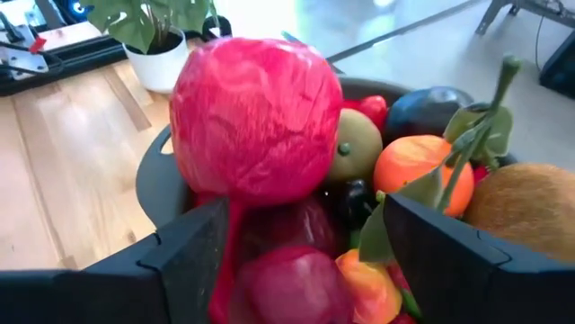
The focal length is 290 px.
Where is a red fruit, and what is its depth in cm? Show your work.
Pixel: (290, 292)
Edge pixels: (236, 285), (345, 285)
Apparent span = 345 - 236 = 109 px
True span: about 3.8 cm
Depth = focal length * true span / apparent span = 290 * 3.8 / 109 = 10.1 cm
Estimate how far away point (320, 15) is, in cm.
258.2
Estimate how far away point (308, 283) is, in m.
0.097
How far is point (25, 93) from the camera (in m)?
0.497
